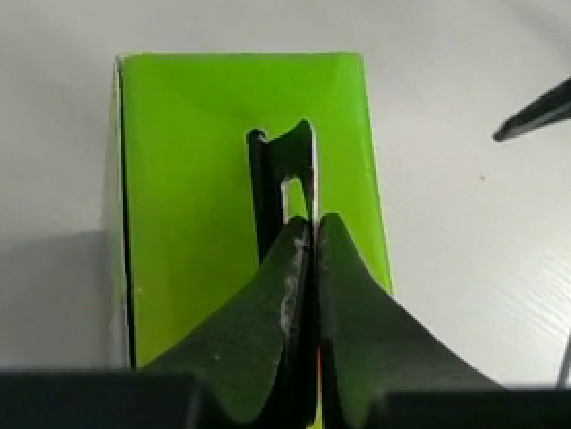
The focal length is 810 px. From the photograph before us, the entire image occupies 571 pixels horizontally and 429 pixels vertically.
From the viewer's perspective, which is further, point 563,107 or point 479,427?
point 563,107

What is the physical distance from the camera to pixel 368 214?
6.45 inches

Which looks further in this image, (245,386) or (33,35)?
(33,35)

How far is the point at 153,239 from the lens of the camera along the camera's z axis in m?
0.16

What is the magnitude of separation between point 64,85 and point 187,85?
19.6cm

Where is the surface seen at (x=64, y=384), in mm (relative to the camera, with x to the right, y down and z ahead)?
(-9, 7, 36)

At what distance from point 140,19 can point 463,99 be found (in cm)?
19.0

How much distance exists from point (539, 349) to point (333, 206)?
0.32 m

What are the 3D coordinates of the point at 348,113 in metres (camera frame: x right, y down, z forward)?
(0.013, -0.021, 0.168)

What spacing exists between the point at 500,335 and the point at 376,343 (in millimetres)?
360

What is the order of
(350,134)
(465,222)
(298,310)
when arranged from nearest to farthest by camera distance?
(298,310) → (350,134) → (465,222)

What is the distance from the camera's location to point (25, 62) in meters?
0.34

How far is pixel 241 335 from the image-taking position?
9.2 cm

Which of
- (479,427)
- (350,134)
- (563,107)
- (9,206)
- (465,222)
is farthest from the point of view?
(465,222)

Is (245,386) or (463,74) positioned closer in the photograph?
(245,386)

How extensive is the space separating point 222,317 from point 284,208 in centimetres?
6.0

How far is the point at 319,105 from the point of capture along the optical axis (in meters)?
0.17

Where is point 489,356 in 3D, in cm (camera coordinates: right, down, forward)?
(10.7, 7.3, 42.4)

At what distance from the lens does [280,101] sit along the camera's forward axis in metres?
0.17

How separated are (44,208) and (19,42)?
0.235 ft

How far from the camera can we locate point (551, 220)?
0.47m

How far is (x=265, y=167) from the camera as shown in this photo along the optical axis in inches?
6.29

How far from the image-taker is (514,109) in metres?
0.47
